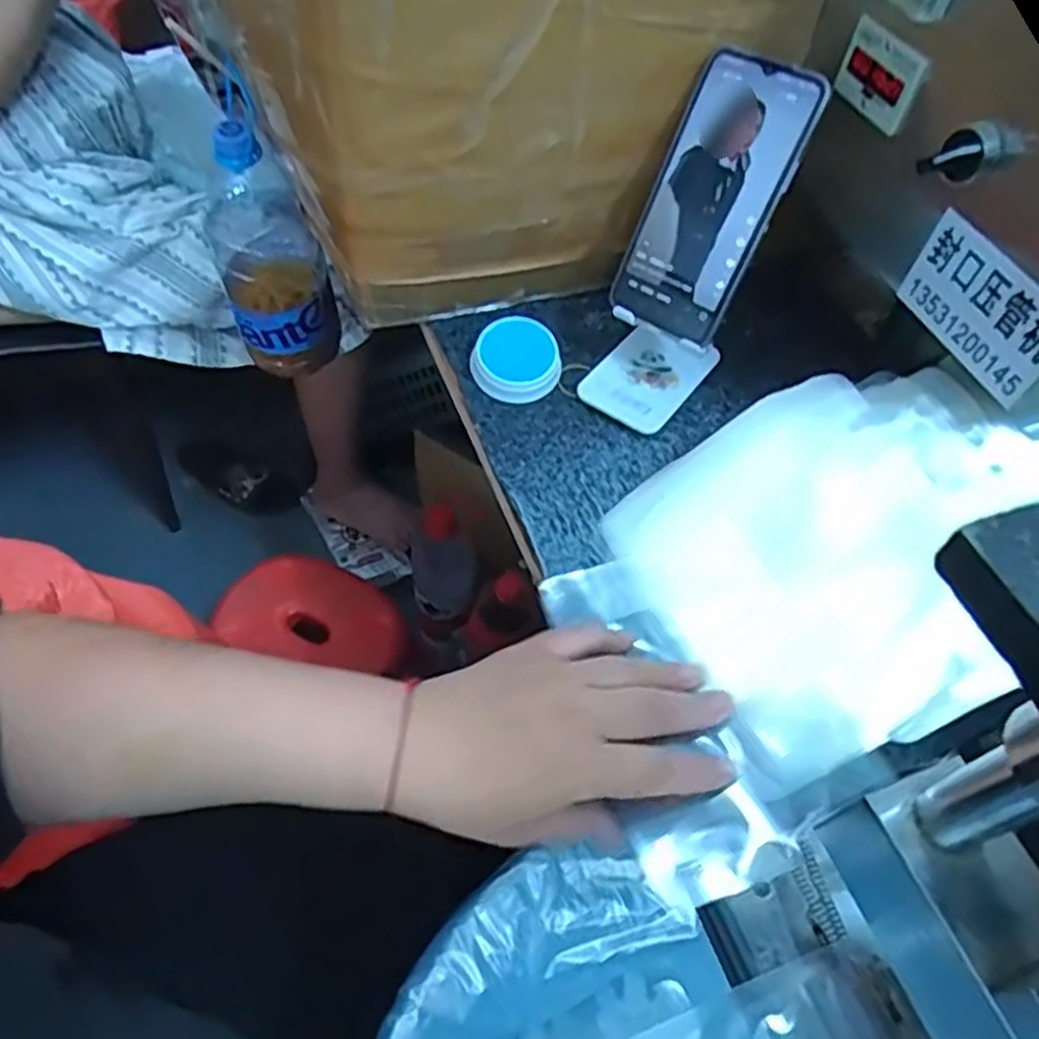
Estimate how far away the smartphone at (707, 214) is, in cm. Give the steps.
Edges: (776, 62), (655, 327)
Actual span across the view ≈ 18.2 cm
Span in pixels = √((776 − 655)² + (327 − 62)²) = 291 px
Focal length ≈ 760 px
Depth = focal length × actual span / span in pixels = 760 × 18.2 / 291 = 47.5 cm
